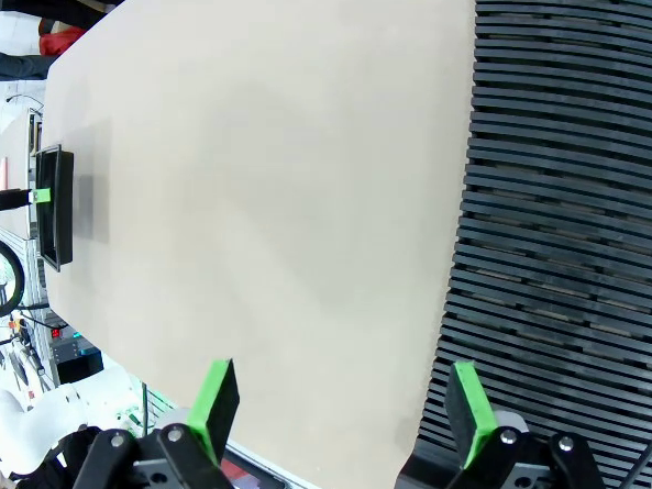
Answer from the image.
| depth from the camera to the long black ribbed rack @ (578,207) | 18.7 centimeters. |
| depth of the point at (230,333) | 39.2 centimeters. |
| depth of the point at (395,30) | 25.7 centimeters. |
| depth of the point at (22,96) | 242.8 centimeters. |
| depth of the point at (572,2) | 16.6 centimeters. |
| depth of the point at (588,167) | 17.9 centimeters. |
